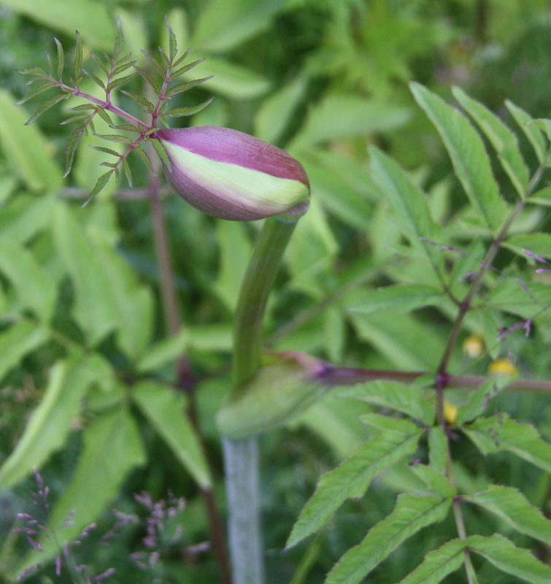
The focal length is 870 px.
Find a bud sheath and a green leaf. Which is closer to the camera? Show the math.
Bud sheath: at (233, 174), depth ≈ 25.2 cm
Green leaf: at (93, 479), depth ≈ 42.7 cm
Compare the depths: 25.2 < 42.7
Answer: bud sheath
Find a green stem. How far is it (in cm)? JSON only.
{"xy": [256, 300], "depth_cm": 30.6}
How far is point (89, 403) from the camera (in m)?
0.460
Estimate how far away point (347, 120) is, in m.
0.571
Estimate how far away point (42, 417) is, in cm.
41.4
